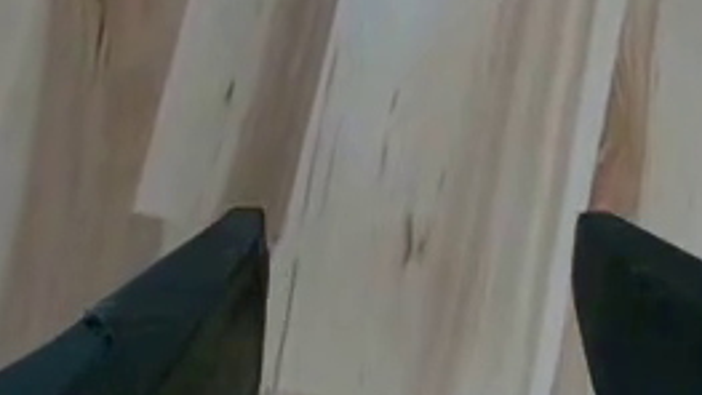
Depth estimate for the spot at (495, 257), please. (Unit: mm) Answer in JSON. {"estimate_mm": 266}
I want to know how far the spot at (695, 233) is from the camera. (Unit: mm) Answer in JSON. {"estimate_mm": 269}
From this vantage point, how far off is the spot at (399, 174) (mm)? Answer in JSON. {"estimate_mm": 264}
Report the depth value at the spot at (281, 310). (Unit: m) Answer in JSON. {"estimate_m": 0.262}
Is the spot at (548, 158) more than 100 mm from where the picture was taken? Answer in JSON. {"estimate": true}
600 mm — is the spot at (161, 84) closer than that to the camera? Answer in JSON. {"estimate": true}
